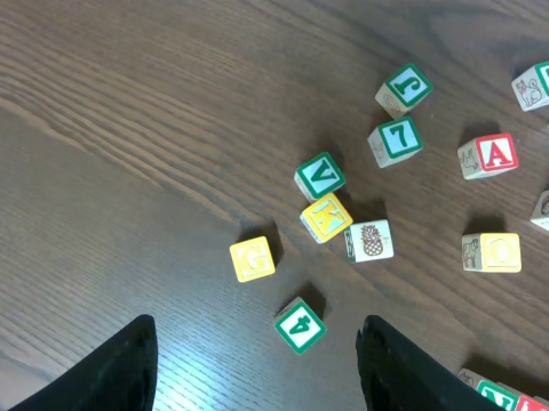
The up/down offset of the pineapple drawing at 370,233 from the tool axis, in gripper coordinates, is 8 cm down.
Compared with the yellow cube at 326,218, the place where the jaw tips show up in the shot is lower.
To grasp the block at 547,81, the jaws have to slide right.
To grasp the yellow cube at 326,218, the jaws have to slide right.
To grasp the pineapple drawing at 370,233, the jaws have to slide right.
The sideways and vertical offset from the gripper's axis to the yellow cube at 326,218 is 6 cm right and 7 cm down.
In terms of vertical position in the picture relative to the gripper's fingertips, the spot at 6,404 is further down.
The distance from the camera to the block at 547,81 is 30 cm.
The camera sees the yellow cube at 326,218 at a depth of 29 cm.
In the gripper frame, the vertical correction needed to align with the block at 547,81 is 3 cm up.
